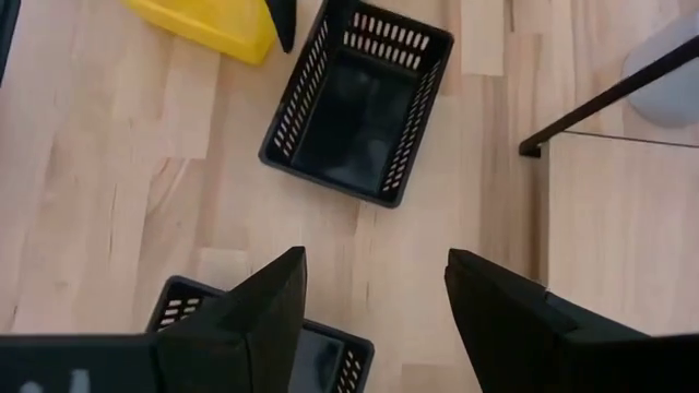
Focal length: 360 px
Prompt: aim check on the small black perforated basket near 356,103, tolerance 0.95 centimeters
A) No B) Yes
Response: A

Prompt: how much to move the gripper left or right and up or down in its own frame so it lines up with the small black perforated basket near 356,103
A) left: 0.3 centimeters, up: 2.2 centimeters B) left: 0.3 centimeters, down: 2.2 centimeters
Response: A

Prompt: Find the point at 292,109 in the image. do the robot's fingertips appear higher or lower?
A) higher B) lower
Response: B

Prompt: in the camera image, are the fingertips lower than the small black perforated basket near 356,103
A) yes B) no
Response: A

